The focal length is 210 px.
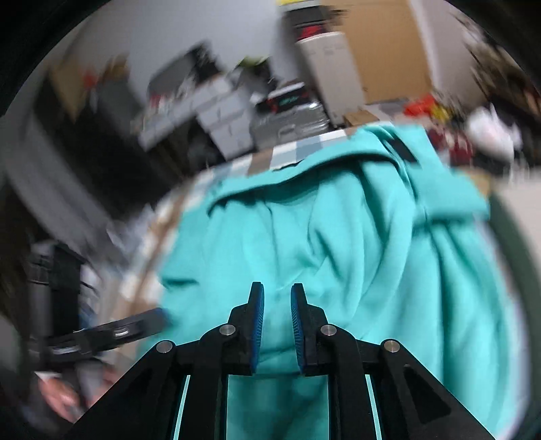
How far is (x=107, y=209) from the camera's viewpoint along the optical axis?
1949 millimetres

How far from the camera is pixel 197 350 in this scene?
65mm

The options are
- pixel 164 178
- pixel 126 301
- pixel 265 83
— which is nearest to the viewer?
pixel 126 301

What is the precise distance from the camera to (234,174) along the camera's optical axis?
0.50m

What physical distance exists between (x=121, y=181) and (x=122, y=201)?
321 millimetres

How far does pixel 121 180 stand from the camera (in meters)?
1.61

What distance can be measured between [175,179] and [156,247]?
5.301ft

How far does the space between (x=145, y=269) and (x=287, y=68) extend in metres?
1.67

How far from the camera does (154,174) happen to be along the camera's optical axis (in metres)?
1.56

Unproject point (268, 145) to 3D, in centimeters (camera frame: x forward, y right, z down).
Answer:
(116.2, -5.3, -54.5)

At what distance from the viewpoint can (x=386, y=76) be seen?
3.944 feet

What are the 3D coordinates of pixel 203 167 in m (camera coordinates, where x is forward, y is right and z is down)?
(1.614, -0.615, -0.578)

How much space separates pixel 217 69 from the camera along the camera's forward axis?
40.69 inches

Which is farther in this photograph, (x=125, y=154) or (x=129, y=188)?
(x=129, y=188)

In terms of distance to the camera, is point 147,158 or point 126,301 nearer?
point 126,301

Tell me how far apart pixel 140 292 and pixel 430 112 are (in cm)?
174.6

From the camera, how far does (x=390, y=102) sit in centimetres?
136.6
